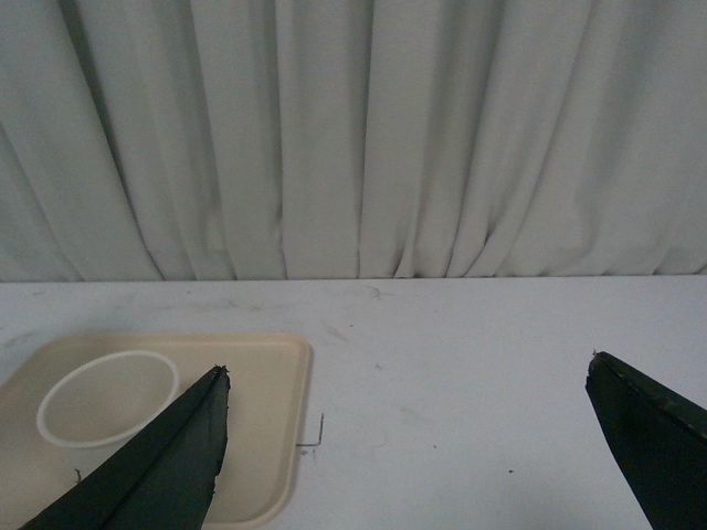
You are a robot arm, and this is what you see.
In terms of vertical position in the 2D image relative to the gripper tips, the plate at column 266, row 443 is further down.
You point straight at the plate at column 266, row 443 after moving 3.4 inches to the left and 10.2 inches down.
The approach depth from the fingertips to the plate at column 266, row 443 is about 7.3 inches.
